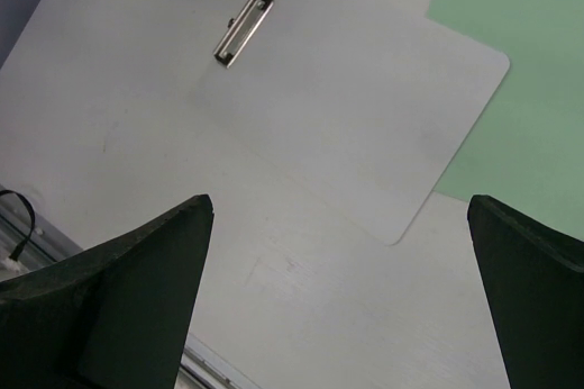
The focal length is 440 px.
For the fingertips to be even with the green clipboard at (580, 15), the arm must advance 281 mm.
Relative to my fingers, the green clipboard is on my right.
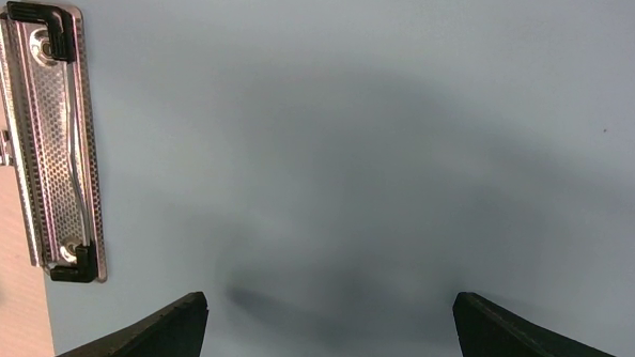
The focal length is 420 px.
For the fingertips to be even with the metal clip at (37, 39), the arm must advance 57 mm.
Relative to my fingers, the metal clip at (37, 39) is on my left.
